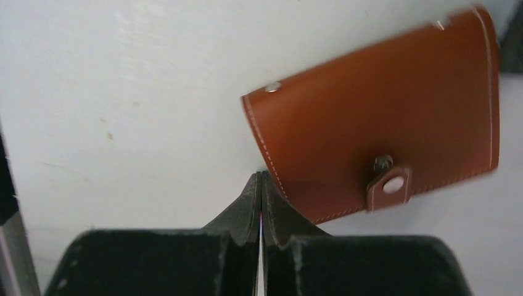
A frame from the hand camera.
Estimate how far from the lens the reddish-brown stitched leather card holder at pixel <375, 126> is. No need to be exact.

Around 12 cm.

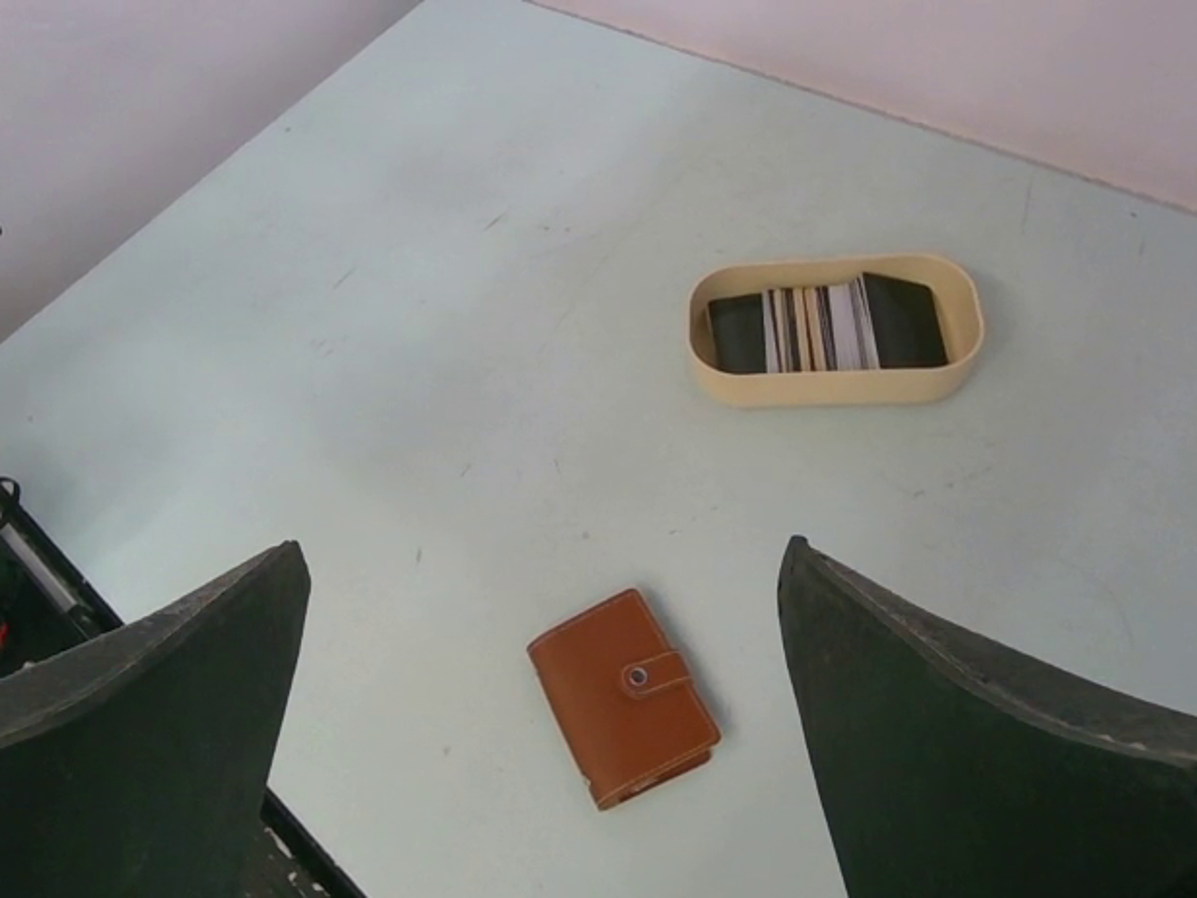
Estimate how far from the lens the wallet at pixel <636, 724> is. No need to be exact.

Around 47 cm.

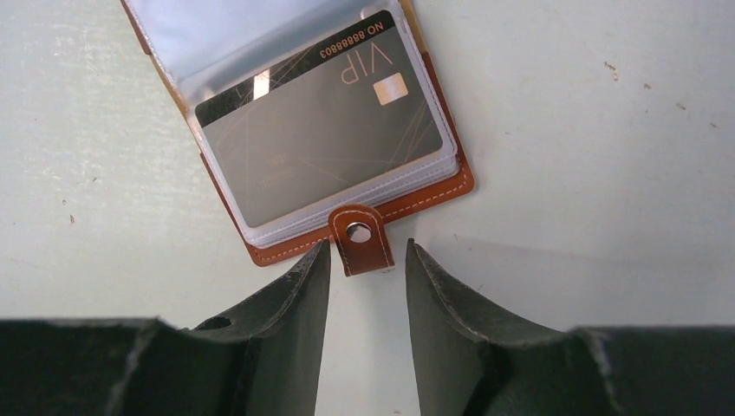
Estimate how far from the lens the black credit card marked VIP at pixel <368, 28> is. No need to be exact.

Around 13 cm.

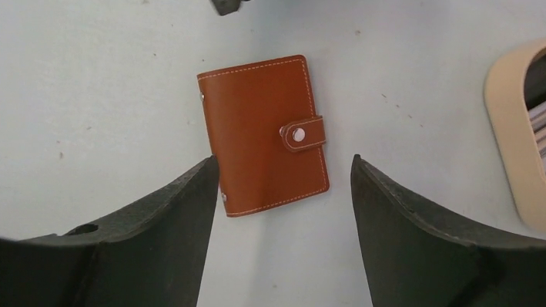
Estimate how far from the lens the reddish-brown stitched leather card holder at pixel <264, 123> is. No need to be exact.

Around 23 cm.

